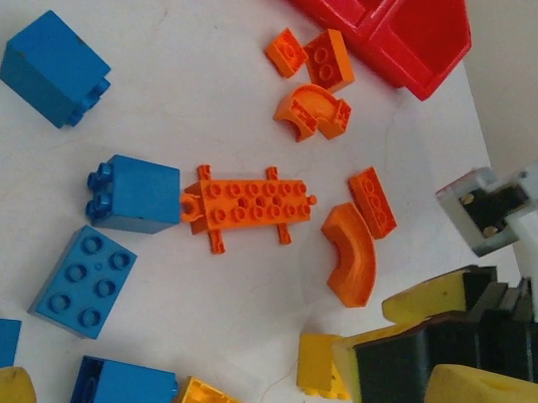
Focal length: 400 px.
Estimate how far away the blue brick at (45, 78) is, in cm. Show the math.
Real size ≈ 4.2 cm
Edges: (25, 100), (82, 40)
Apparent size = √((82 - 25)² + (100 - 40)²) = 83 px
Depth = focal length · real size / apparent size = 400 · 4.2 / 83 = 20.2 cm
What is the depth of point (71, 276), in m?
0.183
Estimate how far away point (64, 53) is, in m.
0.191
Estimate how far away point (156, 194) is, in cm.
20.8
